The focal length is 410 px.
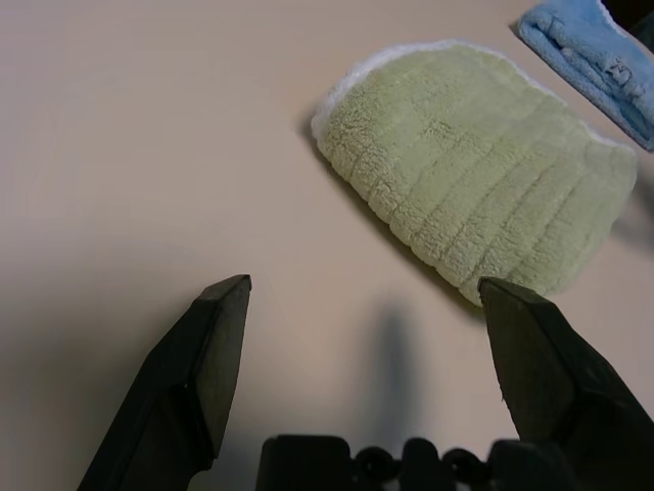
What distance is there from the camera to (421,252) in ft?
0.542

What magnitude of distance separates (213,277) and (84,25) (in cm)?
12.6

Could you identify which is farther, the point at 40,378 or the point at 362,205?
the point at 362,205

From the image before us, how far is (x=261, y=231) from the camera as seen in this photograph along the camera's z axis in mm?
150

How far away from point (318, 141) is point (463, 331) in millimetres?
104

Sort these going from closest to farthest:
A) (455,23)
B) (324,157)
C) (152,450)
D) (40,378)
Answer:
(152,450) → (40,378) → (324,157) → (455,23)

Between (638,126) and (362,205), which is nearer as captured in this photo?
(362,205)

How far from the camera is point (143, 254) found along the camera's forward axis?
12.8cm

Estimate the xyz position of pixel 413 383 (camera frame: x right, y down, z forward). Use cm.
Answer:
(3.0, 4.8, 14.4)

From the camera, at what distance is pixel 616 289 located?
227 mm

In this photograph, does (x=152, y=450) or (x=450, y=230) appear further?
(x=450, y=230)

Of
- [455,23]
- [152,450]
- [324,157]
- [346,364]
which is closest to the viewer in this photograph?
[152,450]

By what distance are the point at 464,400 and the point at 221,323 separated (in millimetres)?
103

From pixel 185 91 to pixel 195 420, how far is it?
0.466 feet

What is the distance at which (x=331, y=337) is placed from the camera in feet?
0.459

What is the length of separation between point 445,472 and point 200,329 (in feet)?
0.174

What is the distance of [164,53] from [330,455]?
18.0 cm

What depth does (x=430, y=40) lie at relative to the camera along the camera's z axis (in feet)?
0.958

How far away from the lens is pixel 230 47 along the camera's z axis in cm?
19.6

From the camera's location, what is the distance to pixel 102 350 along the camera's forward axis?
0.360 ft

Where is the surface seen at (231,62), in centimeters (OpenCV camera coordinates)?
(-4.7, -8.9, 19.1)

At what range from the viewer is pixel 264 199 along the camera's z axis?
0.158 m

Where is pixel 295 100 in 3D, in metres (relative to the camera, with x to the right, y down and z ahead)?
(-0.016, -0.072, 0.196)
